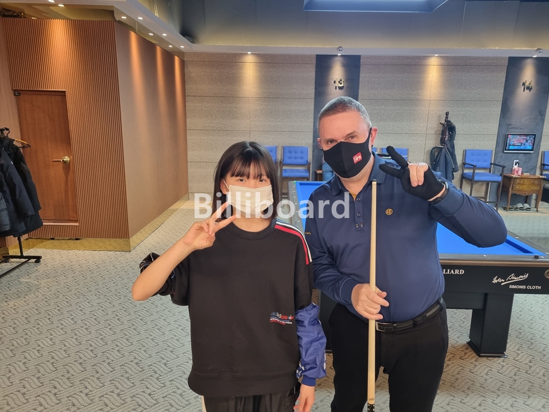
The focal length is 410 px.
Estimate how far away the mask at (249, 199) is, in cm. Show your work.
Endpoints: (226, 200), (273, 200)
Physical size ≈ 13.9 cm
Size in the image = 273 - 226 = 47 px
Distance = focal length * physical size / size in the image = 410 * 13.9 / 47 = 121.3 cm
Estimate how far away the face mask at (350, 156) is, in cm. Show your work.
Endpoints: (323, 153), (371, 132)
Physical size ≈ 15.4 cm
Size in the image = sqrt((371 - 323)^2 + (153 - 132)^2) = 52 px
Distance = focal length * physical size / size in the image = 410 * 15.4 / 52 = 121.4 cm
